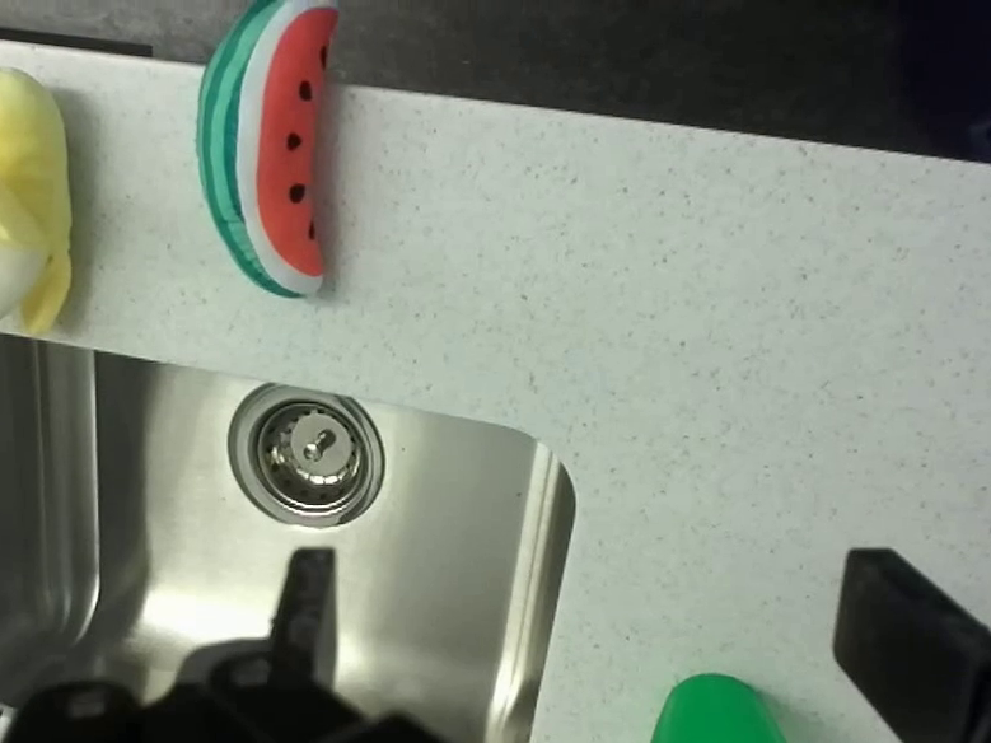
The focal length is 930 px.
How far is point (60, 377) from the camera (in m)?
0.650
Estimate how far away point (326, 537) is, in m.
0.685
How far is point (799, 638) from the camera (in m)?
0.468
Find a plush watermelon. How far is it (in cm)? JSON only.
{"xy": [266, 71], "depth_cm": 39.2}
